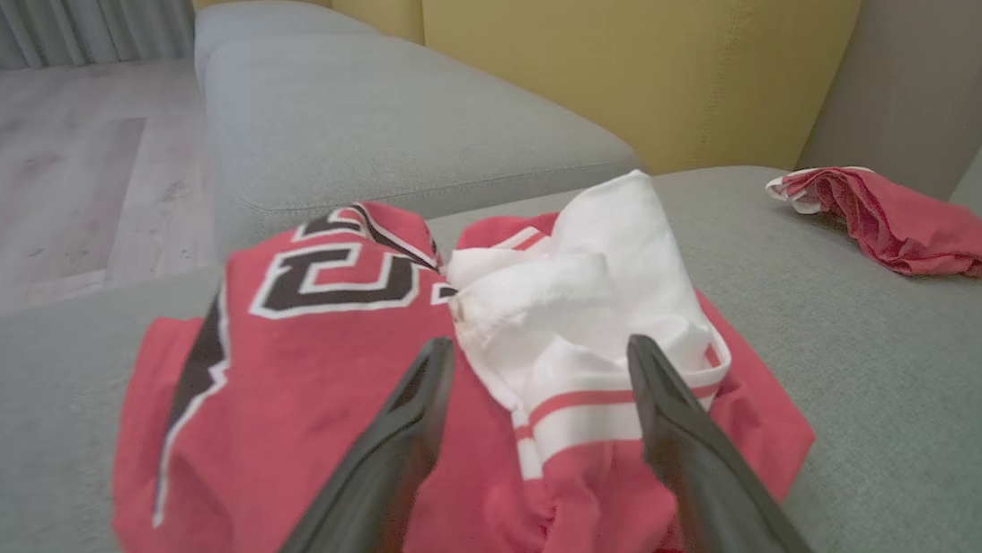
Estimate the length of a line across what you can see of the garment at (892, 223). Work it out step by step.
Actual span: about 6.2 cm
Opposite edges: (878, 262), (907, 188)
Span in pixels = sqrt((907 - 878)^2 + (262 - 188)^2) = 79 px
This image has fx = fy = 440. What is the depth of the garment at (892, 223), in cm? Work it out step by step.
Depth = focal length * actual span / span in pixels = 440 * 6.2 / 79 = 34.5 cm
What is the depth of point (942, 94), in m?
0.62
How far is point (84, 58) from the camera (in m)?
2.25
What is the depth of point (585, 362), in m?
0.12
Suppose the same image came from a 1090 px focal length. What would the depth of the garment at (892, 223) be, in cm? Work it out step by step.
Depth = focal length * actual span / span in pixels = 1090 * 6.2 / 79 = 85.5 cm
